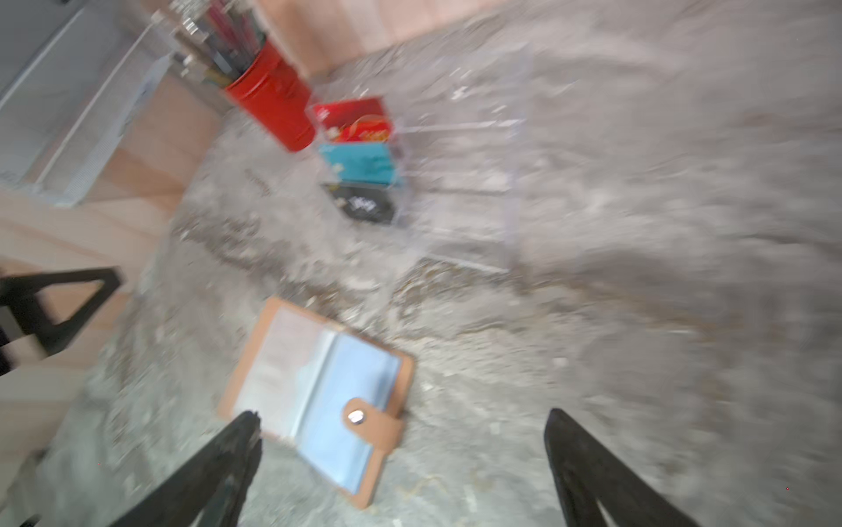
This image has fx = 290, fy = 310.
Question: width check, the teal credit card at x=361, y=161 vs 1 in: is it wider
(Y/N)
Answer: Y

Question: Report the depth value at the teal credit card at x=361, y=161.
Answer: Around 28 cm

